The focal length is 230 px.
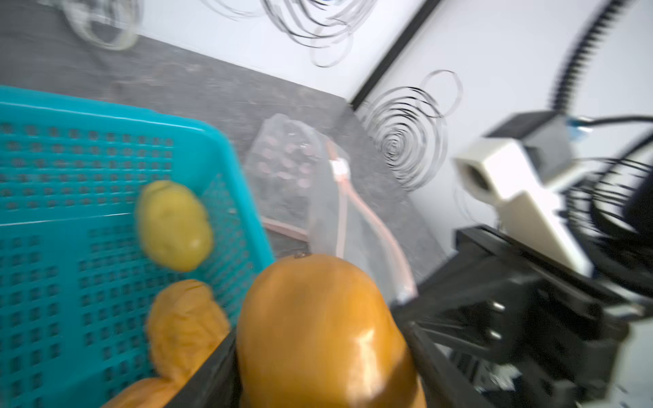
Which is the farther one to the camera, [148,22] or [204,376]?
[148,22]

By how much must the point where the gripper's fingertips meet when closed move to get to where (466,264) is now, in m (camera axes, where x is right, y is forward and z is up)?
(0.099, 0.064, 0.012)

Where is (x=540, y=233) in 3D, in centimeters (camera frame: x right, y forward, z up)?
(12.8, 13.5, -1.5)

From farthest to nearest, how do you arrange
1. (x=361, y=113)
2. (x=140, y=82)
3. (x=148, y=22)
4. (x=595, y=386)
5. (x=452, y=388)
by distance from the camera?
1. (x=361, y=113)
2. (x=148, y=22)
3. (x=140, y=82)
4. (x=595, y=386)
5. (x=452, y=388)

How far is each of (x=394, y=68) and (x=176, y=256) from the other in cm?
79.4

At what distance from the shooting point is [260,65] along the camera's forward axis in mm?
562

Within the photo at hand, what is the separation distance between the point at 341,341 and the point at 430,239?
0.619 meters

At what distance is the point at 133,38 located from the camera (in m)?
0.376

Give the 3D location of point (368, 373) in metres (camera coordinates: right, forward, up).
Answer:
(0.012, 0.064, -0.044)

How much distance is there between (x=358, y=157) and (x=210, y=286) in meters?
0.477

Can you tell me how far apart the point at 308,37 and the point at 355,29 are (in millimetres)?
142

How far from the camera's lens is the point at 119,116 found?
188 millimetres

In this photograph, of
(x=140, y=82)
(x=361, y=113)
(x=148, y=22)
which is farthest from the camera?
(x=361, y=113)

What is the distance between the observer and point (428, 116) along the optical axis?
687 mm

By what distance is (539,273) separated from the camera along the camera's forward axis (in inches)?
5.31

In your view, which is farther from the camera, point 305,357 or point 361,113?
point 361,113

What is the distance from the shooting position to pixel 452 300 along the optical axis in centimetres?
14.7

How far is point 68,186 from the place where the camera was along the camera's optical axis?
199 millimetres

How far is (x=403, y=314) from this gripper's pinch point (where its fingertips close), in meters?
0.084

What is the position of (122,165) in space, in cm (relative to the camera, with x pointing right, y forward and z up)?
(-18.8, 21.2, 3.5)

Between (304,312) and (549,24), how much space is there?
764 mm

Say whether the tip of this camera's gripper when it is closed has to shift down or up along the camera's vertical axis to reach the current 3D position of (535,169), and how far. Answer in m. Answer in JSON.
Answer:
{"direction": "up", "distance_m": 0.068}

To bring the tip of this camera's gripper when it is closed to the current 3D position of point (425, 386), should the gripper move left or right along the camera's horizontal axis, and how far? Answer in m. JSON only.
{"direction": "right", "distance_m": 0.032}

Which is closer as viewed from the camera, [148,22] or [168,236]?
[168,236]

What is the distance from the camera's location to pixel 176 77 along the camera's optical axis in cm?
38.7

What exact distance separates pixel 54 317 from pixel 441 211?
764 mm

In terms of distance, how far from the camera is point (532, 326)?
142 mm
